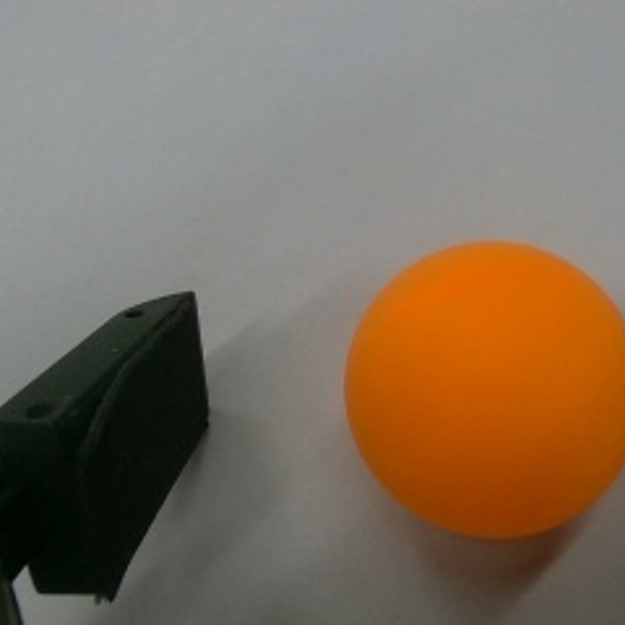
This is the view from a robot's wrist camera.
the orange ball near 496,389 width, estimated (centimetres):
3.8
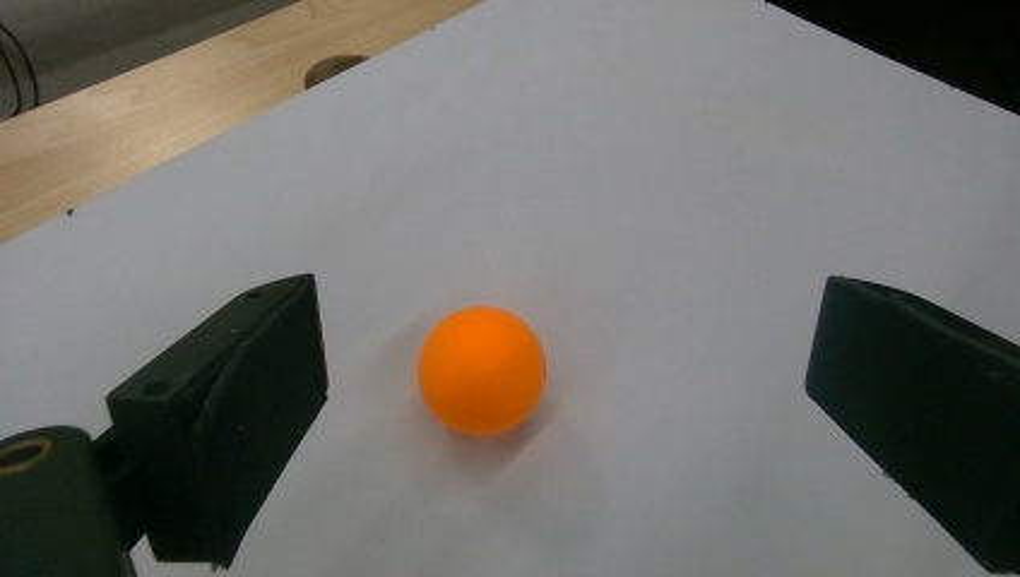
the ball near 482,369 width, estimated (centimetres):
3.8
